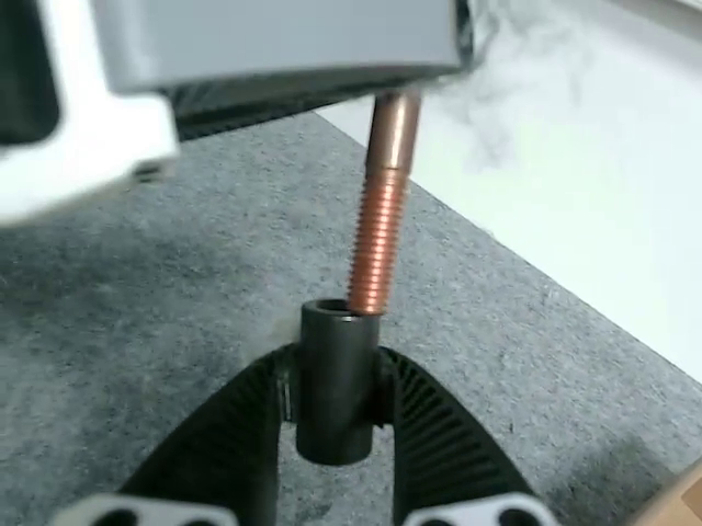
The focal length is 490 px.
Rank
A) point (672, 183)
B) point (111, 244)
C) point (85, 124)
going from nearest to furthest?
point (85, 124) → point (111, 244) → point (672, 183)

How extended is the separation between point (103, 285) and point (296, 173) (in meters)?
0.23

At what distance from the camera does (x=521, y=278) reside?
46.1cm

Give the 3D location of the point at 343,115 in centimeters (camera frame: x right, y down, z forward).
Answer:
(-2.4, -17.1, 57.2)

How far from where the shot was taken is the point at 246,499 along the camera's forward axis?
0.08 meters

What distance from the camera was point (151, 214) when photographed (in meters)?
0.34

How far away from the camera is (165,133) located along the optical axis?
0.220ft

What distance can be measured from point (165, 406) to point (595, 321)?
366 mm

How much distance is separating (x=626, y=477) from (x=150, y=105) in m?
0.34

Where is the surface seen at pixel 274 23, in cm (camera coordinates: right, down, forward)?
(-1.4, -3.6, 7.5)

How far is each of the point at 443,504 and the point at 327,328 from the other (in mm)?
48

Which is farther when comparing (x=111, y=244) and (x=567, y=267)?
(x=567, y=267)

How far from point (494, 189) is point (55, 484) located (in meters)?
0.42

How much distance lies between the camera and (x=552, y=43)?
0.43 m

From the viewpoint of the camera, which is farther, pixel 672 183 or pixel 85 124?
pixel 672 183

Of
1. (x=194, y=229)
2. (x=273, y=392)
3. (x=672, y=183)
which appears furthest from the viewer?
(x=672, y=183)

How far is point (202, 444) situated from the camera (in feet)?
0.28

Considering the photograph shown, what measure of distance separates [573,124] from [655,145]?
2.65 inches

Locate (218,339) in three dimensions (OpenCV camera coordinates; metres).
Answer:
(-0.082, 0.043, 0.279)

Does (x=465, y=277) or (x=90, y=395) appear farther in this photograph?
(x=465, y=277)

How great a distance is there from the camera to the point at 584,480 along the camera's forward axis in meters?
0.29

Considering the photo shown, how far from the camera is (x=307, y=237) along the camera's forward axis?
392 millimetres

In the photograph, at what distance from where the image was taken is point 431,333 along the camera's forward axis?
0.35 meters
